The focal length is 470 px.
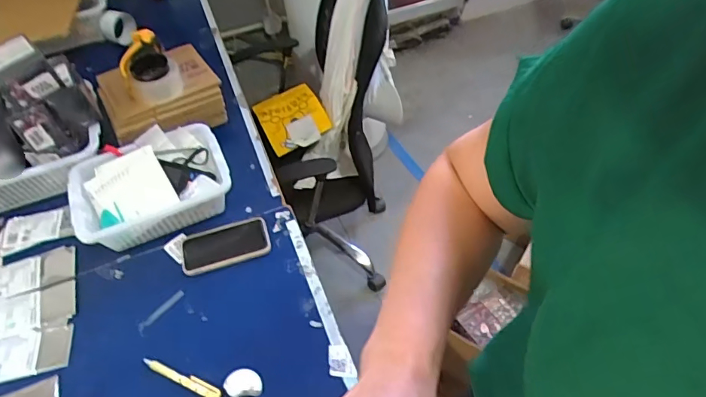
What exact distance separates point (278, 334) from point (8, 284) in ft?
1.678

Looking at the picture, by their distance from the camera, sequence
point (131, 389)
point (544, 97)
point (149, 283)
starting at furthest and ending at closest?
point (149, 283) → point (131, 389) → point (544, 97)

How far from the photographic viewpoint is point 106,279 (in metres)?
0.834

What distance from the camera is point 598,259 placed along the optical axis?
0.235 m

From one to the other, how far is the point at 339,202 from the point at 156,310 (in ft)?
2.200

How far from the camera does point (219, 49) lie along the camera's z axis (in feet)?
4.374

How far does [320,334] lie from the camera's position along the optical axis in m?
0.740

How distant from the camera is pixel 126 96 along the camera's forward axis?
1072mm

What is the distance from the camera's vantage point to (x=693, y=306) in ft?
0.610

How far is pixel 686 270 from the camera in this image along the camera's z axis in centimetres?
19.0

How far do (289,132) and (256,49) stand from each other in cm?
106.6

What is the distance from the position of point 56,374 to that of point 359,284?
112.8cm

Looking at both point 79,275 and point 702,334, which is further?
point 79,275

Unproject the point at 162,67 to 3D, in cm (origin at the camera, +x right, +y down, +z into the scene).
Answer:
(-41.2, -28.4, 102.9)

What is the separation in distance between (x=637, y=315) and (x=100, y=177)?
0.883 meters

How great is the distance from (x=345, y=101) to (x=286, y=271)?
602 millimetres

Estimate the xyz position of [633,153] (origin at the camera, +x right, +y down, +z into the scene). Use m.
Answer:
(0.128, -0.021, 0.218)

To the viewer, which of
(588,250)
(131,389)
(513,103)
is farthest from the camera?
(131,389)

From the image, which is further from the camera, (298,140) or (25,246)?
(298,140)

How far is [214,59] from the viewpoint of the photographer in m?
1.350

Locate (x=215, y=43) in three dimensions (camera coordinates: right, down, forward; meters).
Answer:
(-0.390, -0.439, 1.348)

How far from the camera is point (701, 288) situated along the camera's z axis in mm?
184

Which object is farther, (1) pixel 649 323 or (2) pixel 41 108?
(2) pixel 41 108
